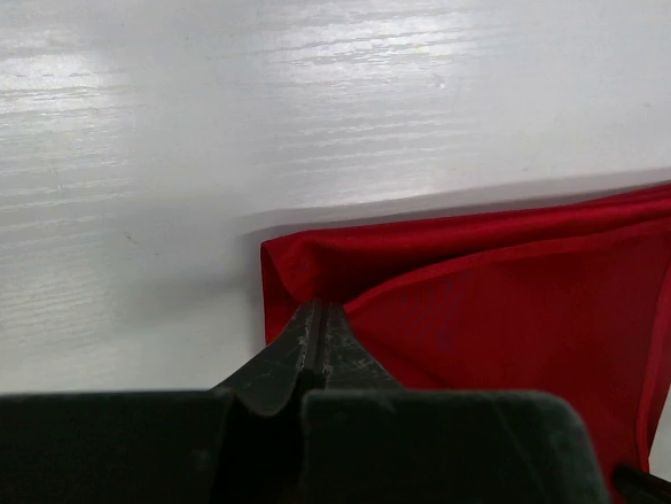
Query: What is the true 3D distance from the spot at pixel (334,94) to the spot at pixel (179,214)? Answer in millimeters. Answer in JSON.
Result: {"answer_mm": 66}
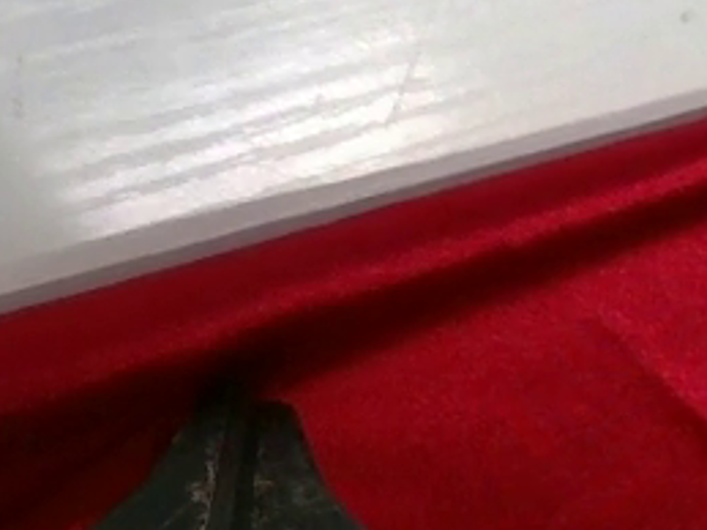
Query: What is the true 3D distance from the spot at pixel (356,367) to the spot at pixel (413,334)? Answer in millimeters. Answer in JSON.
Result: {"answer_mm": 10}
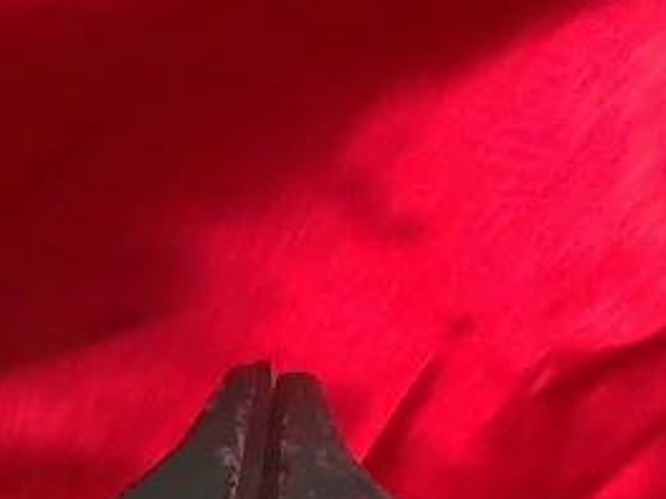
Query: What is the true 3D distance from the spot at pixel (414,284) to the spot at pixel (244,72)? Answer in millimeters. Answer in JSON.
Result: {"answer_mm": 53}
